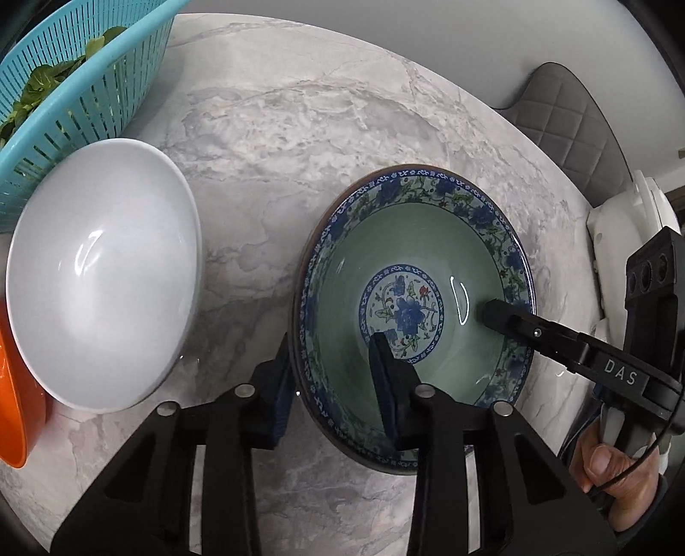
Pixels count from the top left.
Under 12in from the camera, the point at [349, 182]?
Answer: yes
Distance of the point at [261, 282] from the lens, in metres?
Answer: 0.158m
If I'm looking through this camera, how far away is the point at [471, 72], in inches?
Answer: 20.1in
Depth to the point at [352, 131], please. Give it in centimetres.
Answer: 18.8cm
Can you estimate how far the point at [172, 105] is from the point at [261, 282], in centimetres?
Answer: 16.7cm
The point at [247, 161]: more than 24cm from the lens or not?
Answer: no
